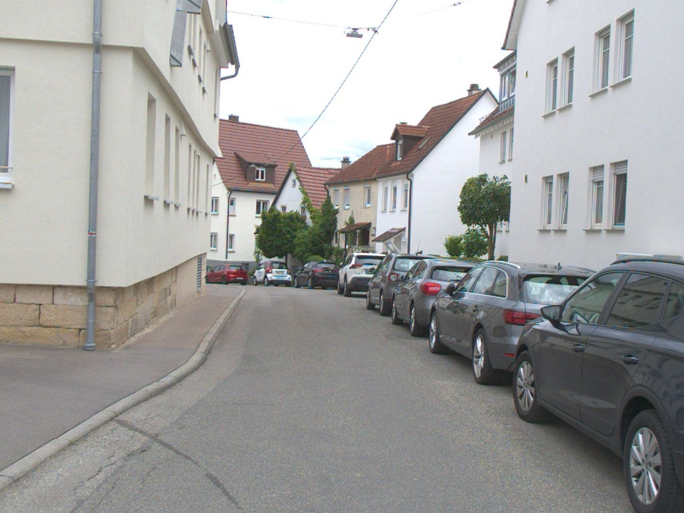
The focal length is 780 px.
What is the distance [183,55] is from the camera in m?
12.8

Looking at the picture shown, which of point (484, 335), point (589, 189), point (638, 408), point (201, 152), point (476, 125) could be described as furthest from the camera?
point (476, 125)

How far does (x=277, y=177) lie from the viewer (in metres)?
68.3

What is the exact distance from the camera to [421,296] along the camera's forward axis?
46.2 feet

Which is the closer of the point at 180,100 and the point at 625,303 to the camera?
the point at 625,303

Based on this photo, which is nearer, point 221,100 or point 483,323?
point 483,323

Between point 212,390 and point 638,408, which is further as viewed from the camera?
point 212,390

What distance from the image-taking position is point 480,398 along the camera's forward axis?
8.26 m

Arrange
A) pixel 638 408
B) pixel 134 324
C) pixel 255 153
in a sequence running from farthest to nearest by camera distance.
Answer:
pixel 255 153
pixel 134 324
pixel 638 408

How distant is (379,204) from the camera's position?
4569cm

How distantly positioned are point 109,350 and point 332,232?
41.4 m

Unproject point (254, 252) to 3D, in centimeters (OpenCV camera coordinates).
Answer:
(-740, -31, 6571)

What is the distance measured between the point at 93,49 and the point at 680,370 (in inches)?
323

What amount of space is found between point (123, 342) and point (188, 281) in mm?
8454

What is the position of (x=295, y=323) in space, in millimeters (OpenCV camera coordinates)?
(-968, 1348, 16388)

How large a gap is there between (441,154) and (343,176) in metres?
12.3

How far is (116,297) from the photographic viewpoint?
1025 centimetres

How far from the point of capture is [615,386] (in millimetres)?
5491

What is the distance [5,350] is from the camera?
32.0 feet

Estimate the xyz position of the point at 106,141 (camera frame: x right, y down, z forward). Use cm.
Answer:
(-307, -143, 1010)

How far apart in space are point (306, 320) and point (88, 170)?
8.06m

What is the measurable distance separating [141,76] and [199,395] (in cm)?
459

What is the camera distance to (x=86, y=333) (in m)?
10.2
